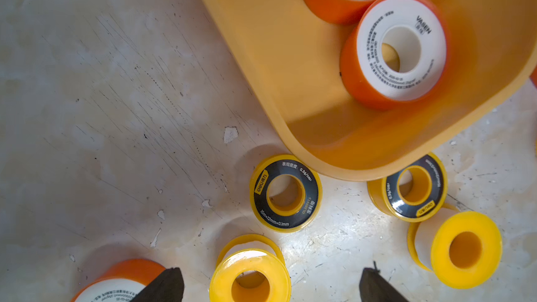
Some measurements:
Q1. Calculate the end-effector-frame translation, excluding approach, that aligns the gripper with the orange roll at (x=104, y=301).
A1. left 108 millimetres, down 51 millimetres

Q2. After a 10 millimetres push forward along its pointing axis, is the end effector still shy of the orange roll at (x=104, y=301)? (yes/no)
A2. yes

